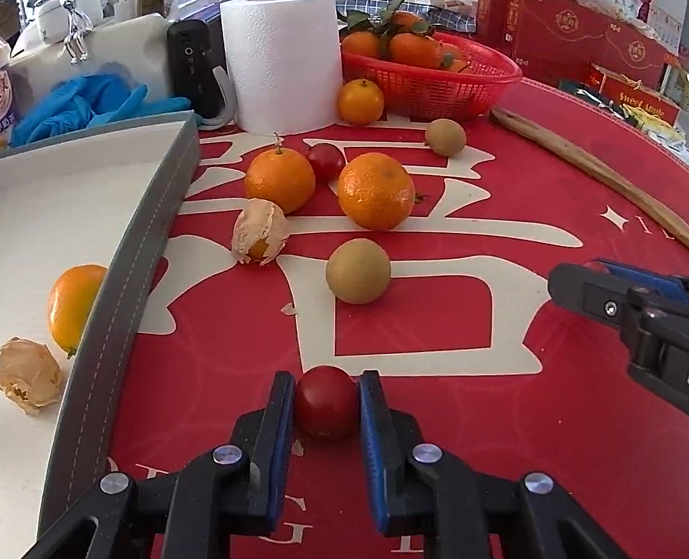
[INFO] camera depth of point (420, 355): 14.0 cm.
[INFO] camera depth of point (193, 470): 6.9 cm.
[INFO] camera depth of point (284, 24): 19.1 cm.
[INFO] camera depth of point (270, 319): 14.9 cm.
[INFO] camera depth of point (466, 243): 18.3 cm.
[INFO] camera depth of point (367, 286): 14.4 cm.
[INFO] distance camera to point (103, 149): 21.2 cm.
